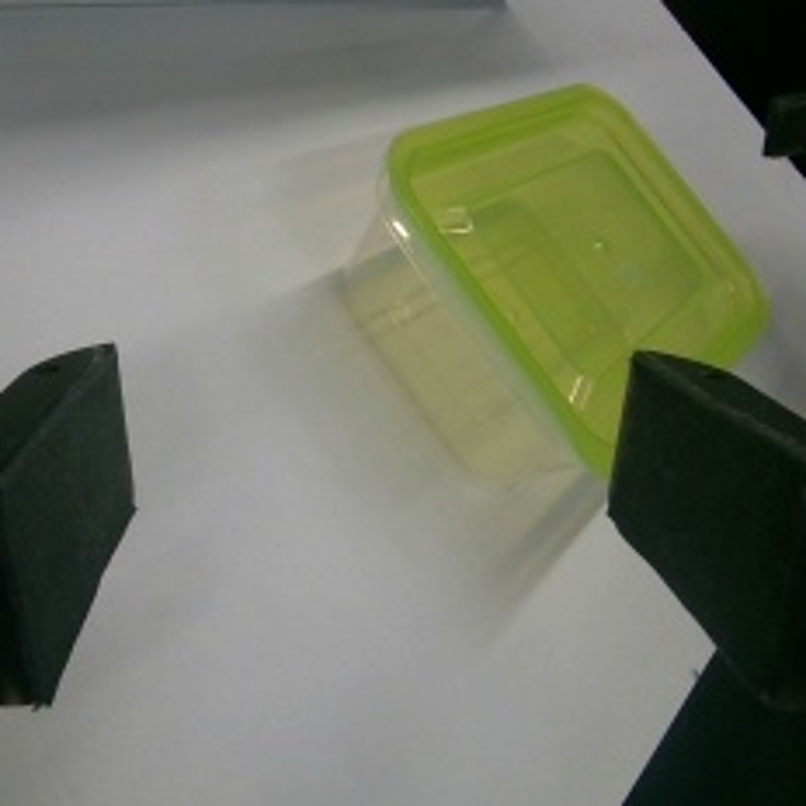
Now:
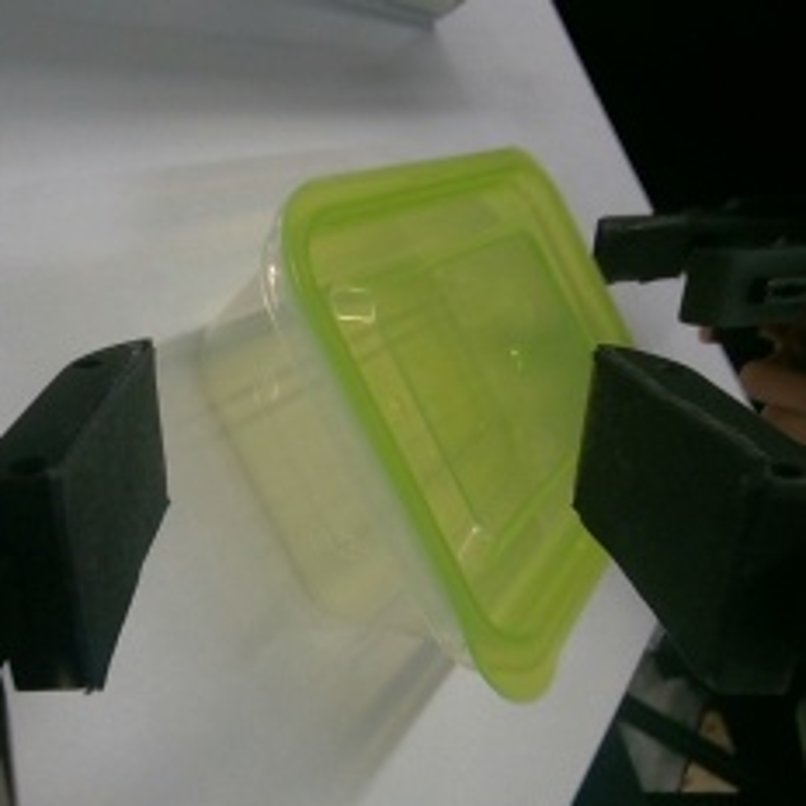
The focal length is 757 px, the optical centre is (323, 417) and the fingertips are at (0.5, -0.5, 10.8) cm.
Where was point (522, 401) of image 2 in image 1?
[627, 308]
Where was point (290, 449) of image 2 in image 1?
[424, 353]
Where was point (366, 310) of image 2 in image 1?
[465, 225]
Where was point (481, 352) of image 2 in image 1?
[583, 267]
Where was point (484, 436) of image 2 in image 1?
[596, 336]
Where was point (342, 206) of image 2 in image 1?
[434, 146]
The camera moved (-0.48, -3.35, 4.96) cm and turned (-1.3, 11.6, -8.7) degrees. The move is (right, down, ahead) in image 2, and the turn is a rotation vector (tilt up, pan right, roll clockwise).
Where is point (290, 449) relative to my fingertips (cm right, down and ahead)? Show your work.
Match in image 1: (424, 353)
Lens distortion: small
Corrected for the turn = (424, 353) rotated by (1.3, -11.6, 8.7) degrees = (280, 341)
Parallax in y = 341 - 449 = -108 px
Pixels from centre = 341 - 417 = -76 px
Depth = (focal length × move down - pixels from centre × move ahead) / parallax = (757 × (-3.35) - (-76) × 4.96) / (-108) = (-2535.95 - (-376.96)) / (-108) = -2158.99 / (-108) = 20.0 cm
Right of the camera = (x - centre x) × depth / focal length = (290 - 323) × 20.0 / 757 = -0.9 cm
Down from the camera = (y - centre y) × depth / focal length = (449 - 417) × 20.0 / 757 = 0.8 cm
From the fingertips = (right, down, depth) - fingertips = (-0.9, 0.8, 20.0) - (0.5, -0.5, 10.8) = (-1.4, 1.3, 9.2) cm
Is that point where the fingertips would close? no
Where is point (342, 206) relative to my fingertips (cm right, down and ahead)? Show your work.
Match in image 1: (434, 146)
Lens distortion: small
Corrected for the turn = (434, 146) rotated by (1.3, -11.6, 8.7) degrees = (321, 139)
Parallax in y = 139 - 206 = -67 px
Pixels from centre = 139 - 417 = -278 px
Depth = (focal length × move down - pixels from centre × move ahead) / parallax = (757 × (-3.35) - (-278) × 4.96) / (-67) = (-2535.95 - (-1378.88)) / (-67) = -1157.07 / (-67) = 17.3 cm
Right of the camera = (x - centre x) × depth / focal length = (342 - 323) × 17.3 / 757 = 0.4 cm
Down from the camera = (y - centre y) × depth / focal length = (206 - 417) × 17.3 / 757 = -4.8 cm
From the fingertips = (right, down, depth) - fingertips = (0.4, -4.8, 17.3) - (0.5, -0.5, 10.8) = (-0.1, -4.3, 6.5) cm
Is that point where the fingertips would close? no
